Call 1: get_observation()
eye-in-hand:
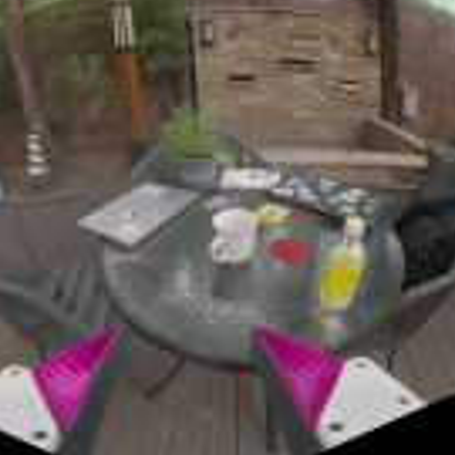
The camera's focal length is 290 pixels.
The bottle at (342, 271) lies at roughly 1.5 feet from the camera.
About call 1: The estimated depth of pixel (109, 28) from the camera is 8.5 feet.
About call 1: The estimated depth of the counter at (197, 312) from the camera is 1.6 feet.
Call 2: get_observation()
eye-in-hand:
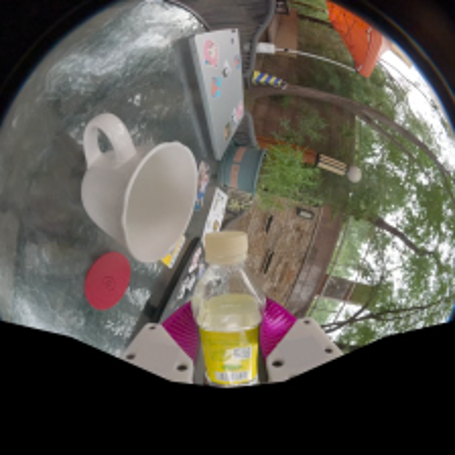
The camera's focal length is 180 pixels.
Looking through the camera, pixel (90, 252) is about 0.5 feet away.
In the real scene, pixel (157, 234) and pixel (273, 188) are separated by 1.2 feet, point to point.
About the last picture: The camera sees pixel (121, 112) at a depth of 0.4 feet.
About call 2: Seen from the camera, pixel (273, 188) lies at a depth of 1.5 feet.
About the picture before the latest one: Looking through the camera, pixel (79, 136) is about 10.7 feet away.
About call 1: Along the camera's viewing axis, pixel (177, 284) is 1.8 feet out.
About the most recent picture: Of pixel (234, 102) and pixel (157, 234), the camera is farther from pixel (234, 102).
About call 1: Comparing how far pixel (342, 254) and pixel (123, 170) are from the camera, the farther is pixel (123, 170).
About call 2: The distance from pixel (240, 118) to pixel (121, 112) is 1.4 feet.
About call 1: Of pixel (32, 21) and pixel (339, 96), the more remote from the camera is pixel (339, 96).
